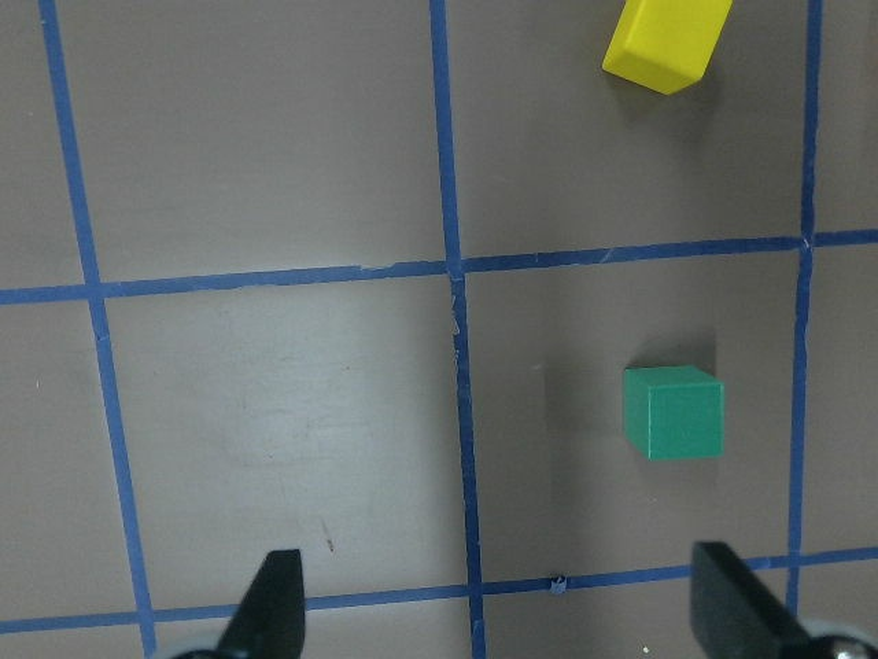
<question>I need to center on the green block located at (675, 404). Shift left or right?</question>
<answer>Right.</answer>
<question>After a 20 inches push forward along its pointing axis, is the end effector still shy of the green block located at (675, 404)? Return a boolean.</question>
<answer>False</answer>
